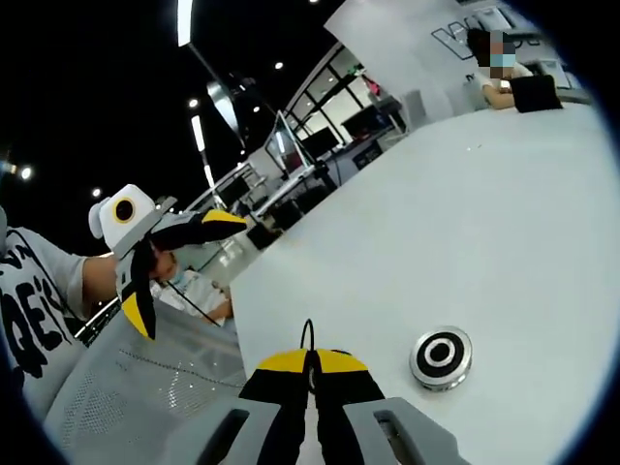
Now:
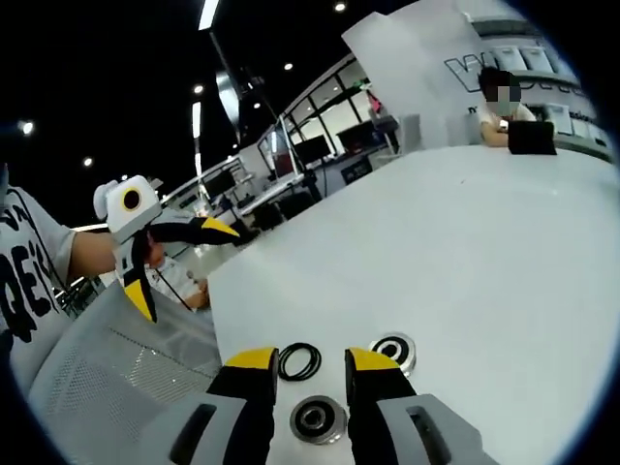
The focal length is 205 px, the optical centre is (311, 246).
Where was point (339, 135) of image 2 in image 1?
[344, 124]
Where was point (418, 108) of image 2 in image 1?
[416, 85]
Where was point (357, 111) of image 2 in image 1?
[357, 98]
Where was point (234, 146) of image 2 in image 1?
[242, 153]
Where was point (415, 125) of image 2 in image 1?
[417, 101]
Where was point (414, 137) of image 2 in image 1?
[418, 113]
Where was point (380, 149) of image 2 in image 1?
[387, 131]
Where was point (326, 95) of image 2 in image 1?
[323, 87]
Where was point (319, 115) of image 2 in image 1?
[320, 109]
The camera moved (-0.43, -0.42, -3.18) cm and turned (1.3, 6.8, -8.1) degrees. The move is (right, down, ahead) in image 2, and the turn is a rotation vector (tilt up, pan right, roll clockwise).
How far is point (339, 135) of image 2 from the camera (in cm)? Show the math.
Same point in image 1: (344, 124)
Lens distortion: too large to triangulate
Depth by eye ≈ 296.7 cm
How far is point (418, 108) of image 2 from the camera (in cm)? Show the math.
Same point in image 1: (416, 85)
Lens distortion: too large to triangulate
Depth by eye ≈ 169.4 cm
